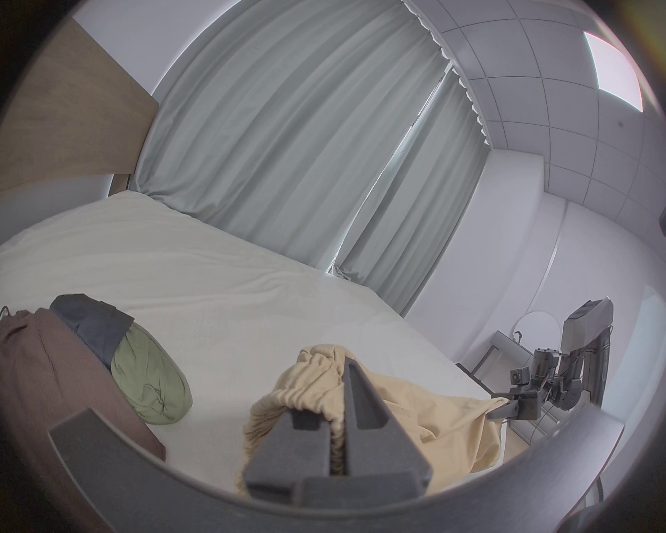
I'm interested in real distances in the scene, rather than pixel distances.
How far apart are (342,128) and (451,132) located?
4.172ft

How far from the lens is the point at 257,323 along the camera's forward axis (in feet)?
1.422

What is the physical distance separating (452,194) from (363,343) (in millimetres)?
1945

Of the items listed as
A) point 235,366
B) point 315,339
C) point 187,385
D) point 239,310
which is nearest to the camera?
point 187,385

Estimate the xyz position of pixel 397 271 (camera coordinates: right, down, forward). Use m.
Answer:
(0.663, 0.050, 1.791)

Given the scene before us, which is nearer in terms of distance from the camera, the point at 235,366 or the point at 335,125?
the point at 235,366

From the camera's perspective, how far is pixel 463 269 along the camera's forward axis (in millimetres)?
1852

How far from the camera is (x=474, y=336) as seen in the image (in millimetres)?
1686

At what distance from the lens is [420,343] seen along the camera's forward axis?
0.987 metres

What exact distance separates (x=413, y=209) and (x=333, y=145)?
0.966m

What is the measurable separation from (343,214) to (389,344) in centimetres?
91.7

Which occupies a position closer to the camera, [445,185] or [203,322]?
[203,322]

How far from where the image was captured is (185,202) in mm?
781

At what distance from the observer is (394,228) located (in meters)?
1.516

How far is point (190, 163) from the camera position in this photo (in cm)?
71.2

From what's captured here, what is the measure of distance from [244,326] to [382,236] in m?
1.331

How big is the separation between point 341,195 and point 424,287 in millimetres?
1587

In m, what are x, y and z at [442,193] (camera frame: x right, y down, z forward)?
(1.134, -0.765, 1.605)

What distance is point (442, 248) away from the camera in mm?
1993

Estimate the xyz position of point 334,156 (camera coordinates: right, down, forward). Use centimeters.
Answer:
(1.1, -71.2, 105.0)

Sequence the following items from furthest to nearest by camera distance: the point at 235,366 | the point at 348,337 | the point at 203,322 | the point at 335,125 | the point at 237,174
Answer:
1. the point at 335,125
2. the point at 237,174
3. the point at 348,337
4. the point at 203,322
5. the point at 235,366

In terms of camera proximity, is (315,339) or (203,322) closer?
(203,322)

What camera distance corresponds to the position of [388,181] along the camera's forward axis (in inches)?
50.97
